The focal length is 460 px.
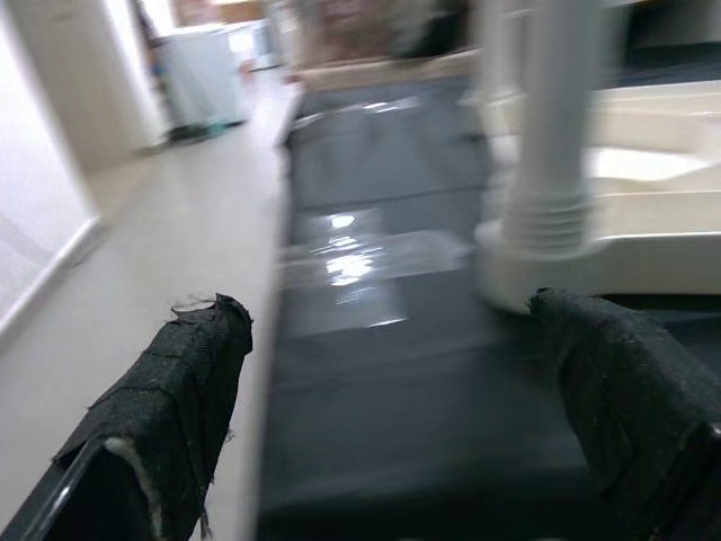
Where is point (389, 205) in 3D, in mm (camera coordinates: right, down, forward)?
(17, -50, 358)

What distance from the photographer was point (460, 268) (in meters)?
0.27

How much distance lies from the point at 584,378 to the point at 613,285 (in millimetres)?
163

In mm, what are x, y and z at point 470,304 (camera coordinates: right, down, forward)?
(53, 18, 236)

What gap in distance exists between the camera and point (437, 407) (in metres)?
0.18

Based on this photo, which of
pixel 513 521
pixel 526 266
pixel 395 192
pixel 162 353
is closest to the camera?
pixel 162 353

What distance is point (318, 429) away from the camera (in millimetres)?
177

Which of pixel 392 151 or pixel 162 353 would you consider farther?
pixel 392 151

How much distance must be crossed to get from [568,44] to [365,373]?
0.16 metres

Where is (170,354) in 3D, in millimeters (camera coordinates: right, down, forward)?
(-32, 14, 74)

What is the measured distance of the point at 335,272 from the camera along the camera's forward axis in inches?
10.94

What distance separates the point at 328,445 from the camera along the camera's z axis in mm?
171

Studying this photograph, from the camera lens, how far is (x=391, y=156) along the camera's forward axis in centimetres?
46.0

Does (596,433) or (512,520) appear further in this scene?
(512,520)

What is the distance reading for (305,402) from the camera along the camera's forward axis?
18.9cm

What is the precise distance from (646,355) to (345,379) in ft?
0.47

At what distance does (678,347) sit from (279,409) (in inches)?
5.99

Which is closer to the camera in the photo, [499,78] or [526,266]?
[526,266]

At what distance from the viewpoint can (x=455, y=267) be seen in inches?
10.63

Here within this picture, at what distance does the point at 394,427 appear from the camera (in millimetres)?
175

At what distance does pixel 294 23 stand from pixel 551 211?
3.740ft

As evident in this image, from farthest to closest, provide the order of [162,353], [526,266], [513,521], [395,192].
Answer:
[395,192]
[526,266]
[513,521]
[162,353]

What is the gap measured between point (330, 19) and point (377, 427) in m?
1.15
